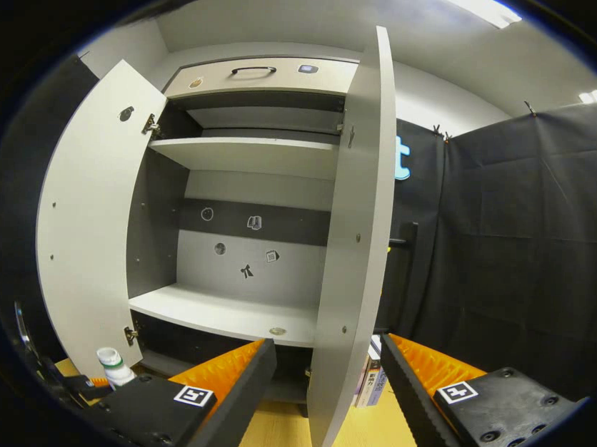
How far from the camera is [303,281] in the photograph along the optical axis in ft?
2.366

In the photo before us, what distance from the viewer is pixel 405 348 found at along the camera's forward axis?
104 mm

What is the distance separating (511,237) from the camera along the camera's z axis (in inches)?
23.86

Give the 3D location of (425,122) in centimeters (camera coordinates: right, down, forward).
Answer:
(76.1, -73.3, 113.6)

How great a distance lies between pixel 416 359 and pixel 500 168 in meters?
1.097

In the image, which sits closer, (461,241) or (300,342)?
(300,342)

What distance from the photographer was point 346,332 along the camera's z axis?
0.610 feet

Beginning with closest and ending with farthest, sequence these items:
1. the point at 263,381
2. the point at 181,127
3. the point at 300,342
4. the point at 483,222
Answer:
1. the point at 263,381
2. the point at 300,342
3. the point at 181,127
4. the point at 483,222

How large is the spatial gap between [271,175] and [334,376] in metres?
0.662

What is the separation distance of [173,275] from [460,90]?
251.1 centimetres

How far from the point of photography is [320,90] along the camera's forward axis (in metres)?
0.455

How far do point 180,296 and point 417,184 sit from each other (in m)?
1.174

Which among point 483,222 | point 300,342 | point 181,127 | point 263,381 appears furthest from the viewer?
point 483,222

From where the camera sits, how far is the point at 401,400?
7.1 cm

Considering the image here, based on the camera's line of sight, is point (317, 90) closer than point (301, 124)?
Yes

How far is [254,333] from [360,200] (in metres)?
0.404

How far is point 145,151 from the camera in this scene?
44.9cm

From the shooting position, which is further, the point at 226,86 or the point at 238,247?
the point at 238,247

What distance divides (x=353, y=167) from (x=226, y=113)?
1.826ft

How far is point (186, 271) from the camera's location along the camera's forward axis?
0.707 metres

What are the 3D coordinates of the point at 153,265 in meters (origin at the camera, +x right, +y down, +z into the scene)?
(-0.431, 0.129, 0.563)

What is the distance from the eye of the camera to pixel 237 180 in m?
0.726

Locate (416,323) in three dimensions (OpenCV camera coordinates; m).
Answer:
(0.620, 0.602, 0.987)
